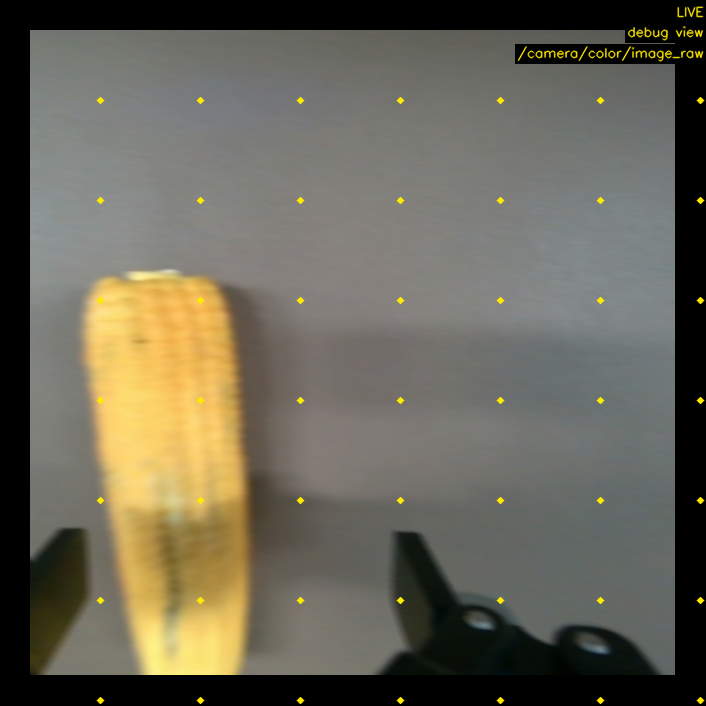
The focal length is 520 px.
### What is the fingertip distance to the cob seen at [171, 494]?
3 cm

